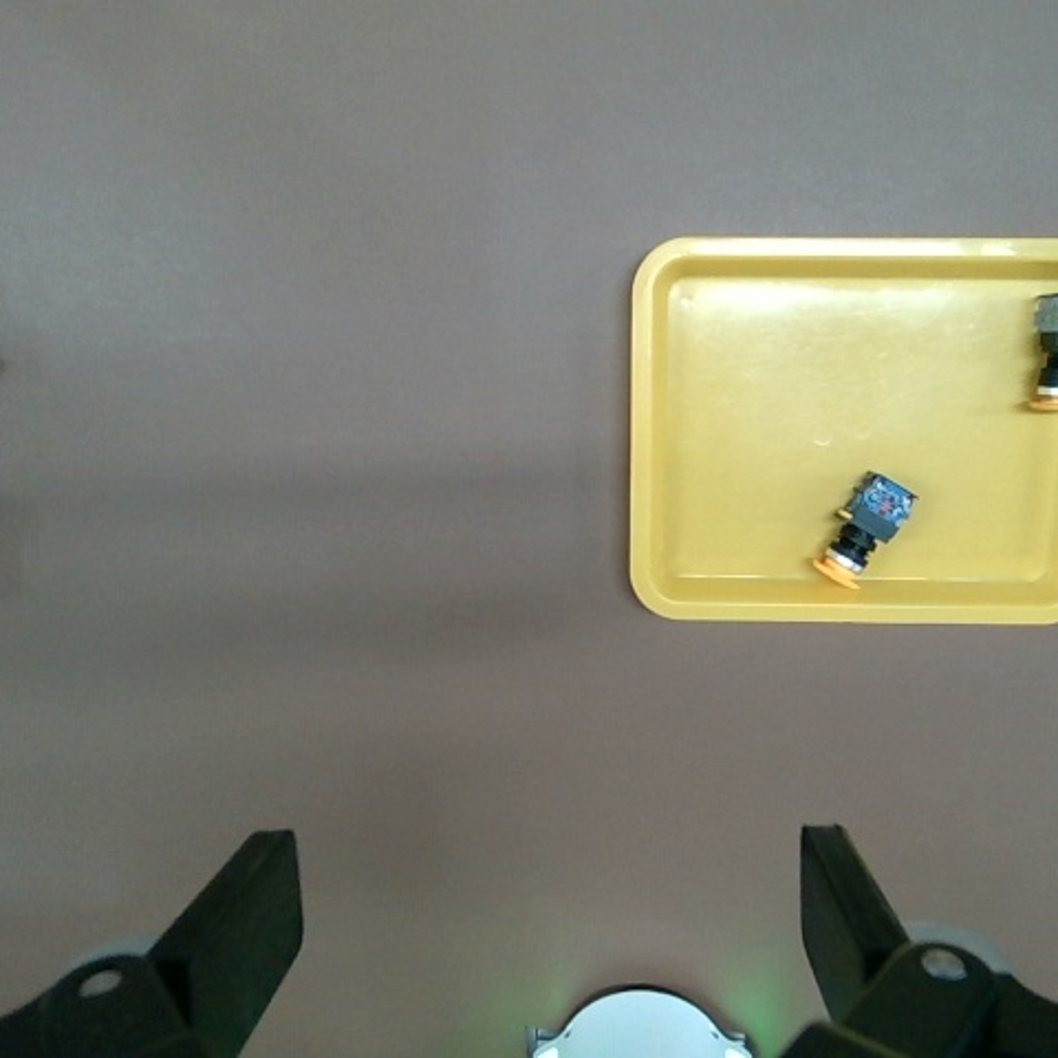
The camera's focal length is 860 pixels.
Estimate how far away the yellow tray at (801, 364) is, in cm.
59.0
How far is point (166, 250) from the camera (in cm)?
59.7
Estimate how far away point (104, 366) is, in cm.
61.7
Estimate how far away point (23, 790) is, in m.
0.700
